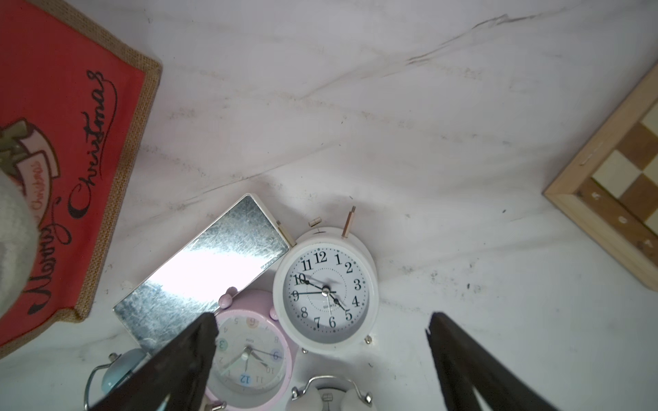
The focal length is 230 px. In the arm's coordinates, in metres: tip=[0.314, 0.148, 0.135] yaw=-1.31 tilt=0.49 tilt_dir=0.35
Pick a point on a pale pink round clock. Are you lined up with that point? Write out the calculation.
Pale pink round clock: pixel (248, 352)
Spot straight below the gripper: (327, 267)
Offset right in the picture ≈ -0.069 m
Offset up in the picture ≈ -0.075 m
Picture right, in the arm's axes = (cos(yaw), sin(yaw)) = (cos(-1.31), sin(-1.31)) = (0.258, -0.966)
Picture up, in the arm's axes = (-sin(yaw), cos(yaw)) = (0.966, 0.258)
Move = offset right × picture right + offset up × picture up = -0.069 × (0.258, -0.966) + (-0.075) × (0.966, 0.258) = (-0.090, 0.047) m
Target = tip + move = (0.314, 0.148) + (-0.090, 0.047) = (0.224, 0.195) m
Distance to move = √((-0.090)² + 0.047²) = 0.102 m
Lined up (within 0.02 m)? 0.102 ≥ 0.02, so no
